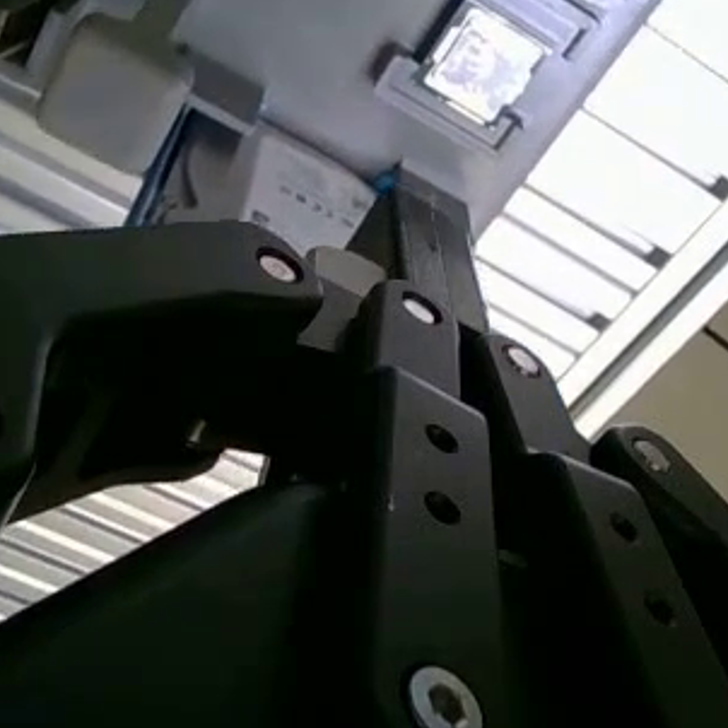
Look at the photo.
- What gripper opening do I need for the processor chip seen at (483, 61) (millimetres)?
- 36 millimetres
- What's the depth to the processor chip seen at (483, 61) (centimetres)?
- 34.3 centimetres
